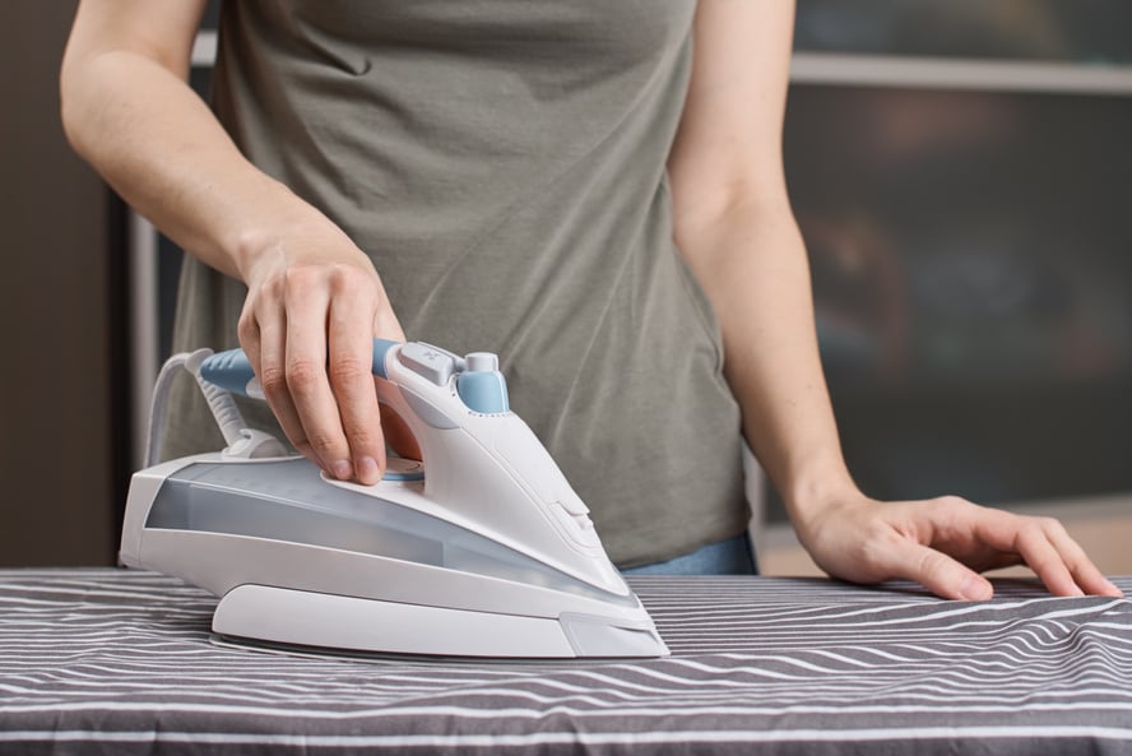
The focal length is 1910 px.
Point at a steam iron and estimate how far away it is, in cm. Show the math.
Position in the image: (389, 534)
Edges: (133, 485), (638, 599)
Size in the image = sqrt((638 - 133)**2 + (599 - 485)**2) = 518 px
Actual size ~ 27.5 cm
Distance = focal length * actual size / size in the image = 1910 * 27.5 / 518 = 101.4 cm
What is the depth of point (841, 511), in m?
1.223
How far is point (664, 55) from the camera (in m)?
1.329
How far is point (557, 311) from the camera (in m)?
1.286
